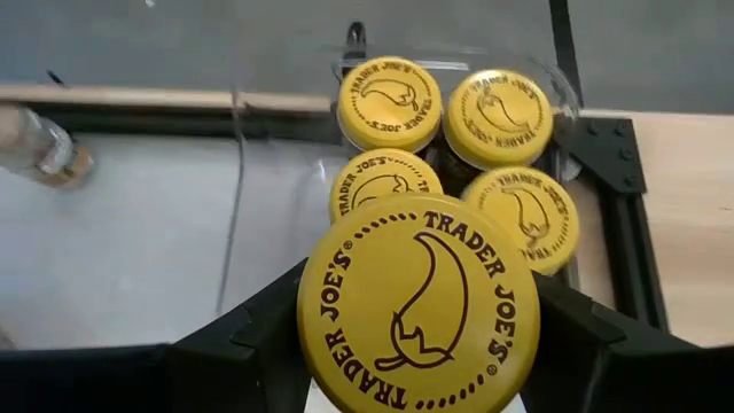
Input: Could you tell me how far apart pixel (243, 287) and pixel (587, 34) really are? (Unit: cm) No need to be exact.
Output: approx. 168 cm
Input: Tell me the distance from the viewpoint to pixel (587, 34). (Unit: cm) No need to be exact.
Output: approx. 145 cm
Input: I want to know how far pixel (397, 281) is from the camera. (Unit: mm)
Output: approx. 77 mm
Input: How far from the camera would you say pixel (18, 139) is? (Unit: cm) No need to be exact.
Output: approx. 24 cm
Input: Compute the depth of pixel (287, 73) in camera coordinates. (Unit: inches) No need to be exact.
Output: approx. 53 in
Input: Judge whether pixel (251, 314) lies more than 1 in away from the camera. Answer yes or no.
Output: yes
